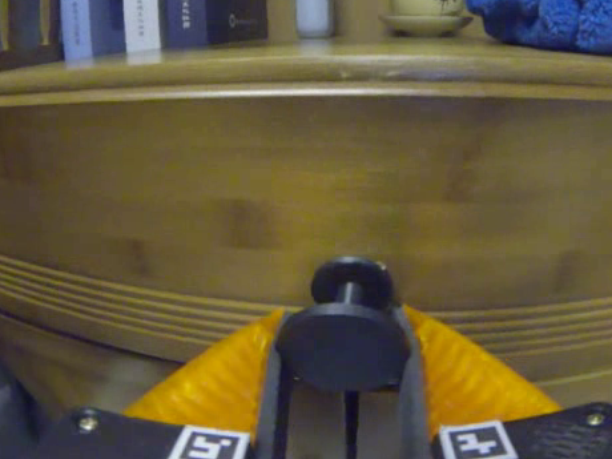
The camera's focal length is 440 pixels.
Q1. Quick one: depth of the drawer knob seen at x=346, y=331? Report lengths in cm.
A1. About 11.6 centimeters from the camera.

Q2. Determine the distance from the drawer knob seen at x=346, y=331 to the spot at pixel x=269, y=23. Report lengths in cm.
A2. Close to 43.6 centimeters.

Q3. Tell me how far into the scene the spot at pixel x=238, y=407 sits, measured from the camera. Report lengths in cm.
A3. It's roughly 9.8 centimeters from the lens.

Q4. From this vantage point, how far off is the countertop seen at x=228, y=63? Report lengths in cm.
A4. Somewhere near 12.9 centimeters.

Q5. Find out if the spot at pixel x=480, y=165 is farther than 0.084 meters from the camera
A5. yes

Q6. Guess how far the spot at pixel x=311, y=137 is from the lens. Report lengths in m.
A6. Somewhere near 0.127 meters.

